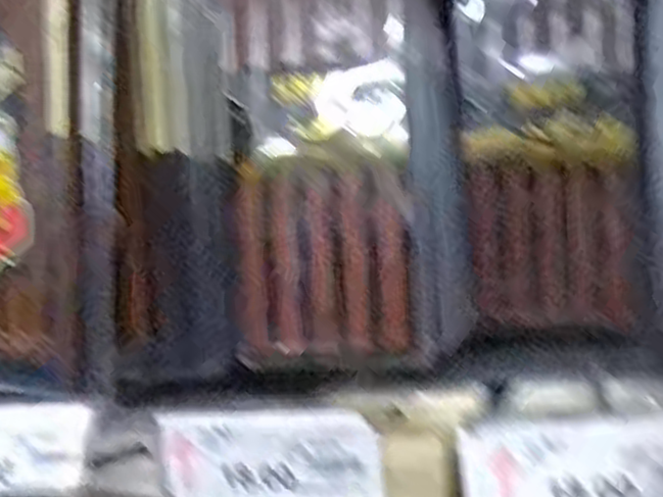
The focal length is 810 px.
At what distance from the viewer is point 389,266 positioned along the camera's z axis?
464 millimetres

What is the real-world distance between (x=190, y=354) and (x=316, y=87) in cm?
17.5

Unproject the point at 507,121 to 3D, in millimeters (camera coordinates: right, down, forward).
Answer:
(116, -84, 529)

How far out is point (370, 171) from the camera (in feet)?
1.53

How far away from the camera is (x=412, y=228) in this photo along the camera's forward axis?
0.47 meters

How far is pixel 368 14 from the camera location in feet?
1.53

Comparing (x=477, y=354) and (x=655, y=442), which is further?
(x=477, y=354)

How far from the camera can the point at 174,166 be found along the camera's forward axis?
46.9 cm

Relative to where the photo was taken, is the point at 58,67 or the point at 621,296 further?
the point at 621,296

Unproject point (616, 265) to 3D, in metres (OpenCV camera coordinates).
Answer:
(0.187, 0.011, 0.525)

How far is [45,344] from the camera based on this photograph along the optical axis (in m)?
0.41

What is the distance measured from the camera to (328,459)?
335 millimetres

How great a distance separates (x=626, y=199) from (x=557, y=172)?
0.158 feet

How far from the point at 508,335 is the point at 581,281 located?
60mm

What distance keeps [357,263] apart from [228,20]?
16.7cm

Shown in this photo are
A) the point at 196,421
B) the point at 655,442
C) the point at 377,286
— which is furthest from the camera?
the point at 377,286

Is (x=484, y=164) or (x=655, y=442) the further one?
(x=484, y=164)

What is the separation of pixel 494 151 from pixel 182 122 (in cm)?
20.4

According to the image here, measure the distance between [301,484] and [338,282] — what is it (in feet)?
0.49

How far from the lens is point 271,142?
1.597 feet

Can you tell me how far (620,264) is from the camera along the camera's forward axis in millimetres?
525

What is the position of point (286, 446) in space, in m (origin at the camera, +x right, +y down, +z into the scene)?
(-0.018, 0.082, 0.338)

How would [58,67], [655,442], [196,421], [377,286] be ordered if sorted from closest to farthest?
[655,442]
[196,421]
[58,67]
[377,286]
